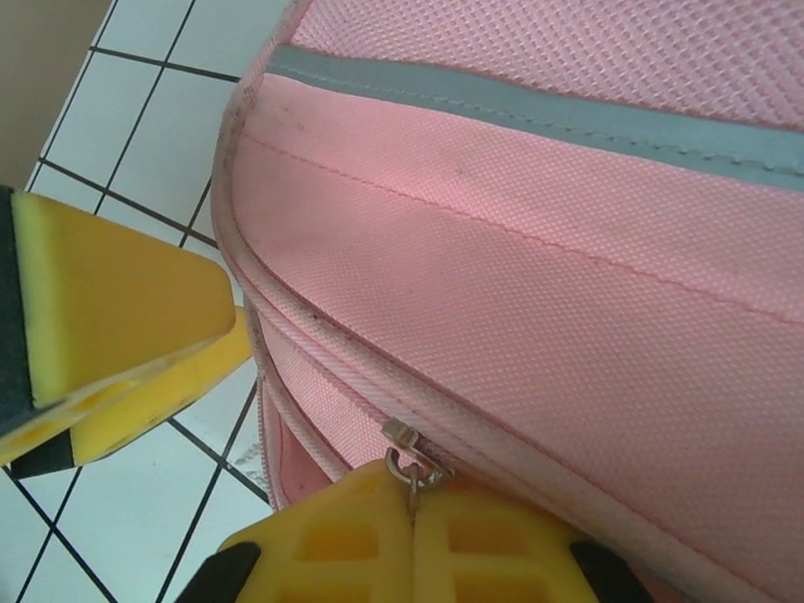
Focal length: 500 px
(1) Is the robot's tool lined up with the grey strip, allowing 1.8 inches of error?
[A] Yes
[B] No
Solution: B
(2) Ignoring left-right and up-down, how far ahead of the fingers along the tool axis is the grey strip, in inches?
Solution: 0.3 inches
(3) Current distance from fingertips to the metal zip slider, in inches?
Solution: 0.6 inches
